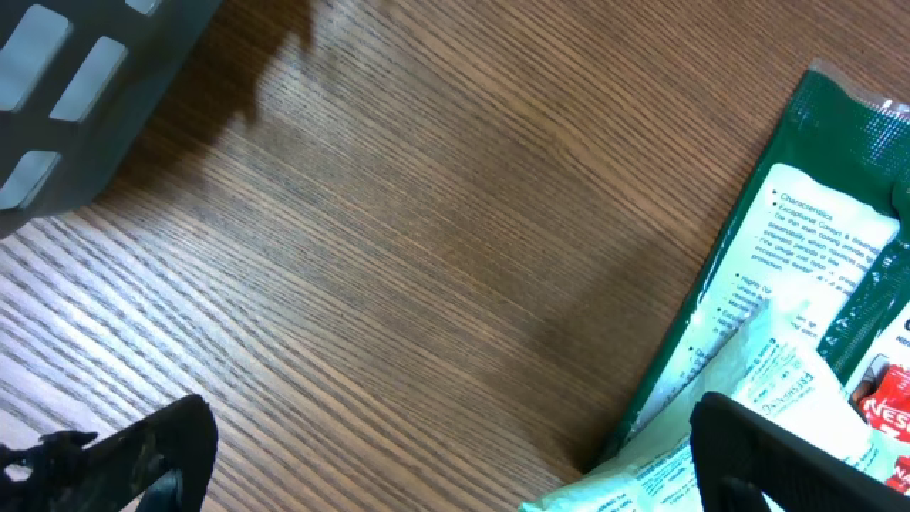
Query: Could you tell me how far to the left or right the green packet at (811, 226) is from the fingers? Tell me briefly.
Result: For the green packet at (811, 226): 13.7 cm to the right.
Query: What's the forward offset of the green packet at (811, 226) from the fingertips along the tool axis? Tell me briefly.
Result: The green packet at (811, 226): 9.2 cm.
